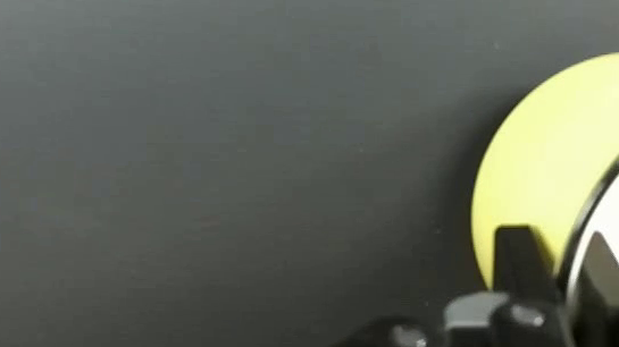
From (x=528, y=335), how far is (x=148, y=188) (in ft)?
0.491

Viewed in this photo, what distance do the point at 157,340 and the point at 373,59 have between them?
0.105 meters

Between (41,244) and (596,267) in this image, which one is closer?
(596,267)

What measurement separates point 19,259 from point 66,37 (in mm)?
65

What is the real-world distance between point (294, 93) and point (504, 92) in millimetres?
61

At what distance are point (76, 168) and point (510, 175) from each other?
0.123 m

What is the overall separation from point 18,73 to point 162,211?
54mm

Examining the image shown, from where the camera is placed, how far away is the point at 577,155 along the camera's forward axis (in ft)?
0.521

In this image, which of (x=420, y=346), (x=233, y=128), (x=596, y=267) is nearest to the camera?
(x=420, y=346)

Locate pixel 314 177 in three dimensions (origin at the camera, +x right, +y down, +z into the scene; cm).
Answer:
(0.2, 0.1, 24.5)

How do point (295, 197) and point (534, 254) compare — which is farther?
point (295, 197)

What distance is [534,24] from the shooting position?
0.238 m

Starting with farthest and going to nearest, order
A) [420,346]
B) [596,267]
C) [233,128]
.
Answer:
1. [233,128]
2. [596,267]
3. [420,346]

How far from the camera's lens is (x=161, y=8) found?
23.7 cm

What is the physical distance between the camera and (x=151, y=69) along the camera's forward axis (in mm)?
240

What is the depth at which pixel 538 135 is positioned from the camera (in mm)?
193

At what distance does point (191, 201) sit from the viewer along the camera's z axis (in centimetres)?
24.6

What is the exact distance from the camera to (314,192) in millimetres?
246

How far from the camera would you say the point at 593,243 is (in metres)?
0.151

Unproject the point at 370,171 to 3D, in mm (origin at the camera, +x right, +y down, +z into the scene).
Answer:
(18, 0, 245)

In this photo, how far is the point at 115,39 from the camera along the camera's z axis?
0.783 feet

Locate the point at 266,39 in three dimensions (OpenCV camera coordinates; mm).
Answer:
(-12, -38, 239)

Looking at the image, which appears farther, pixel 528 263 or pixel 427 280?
pixel 427 280
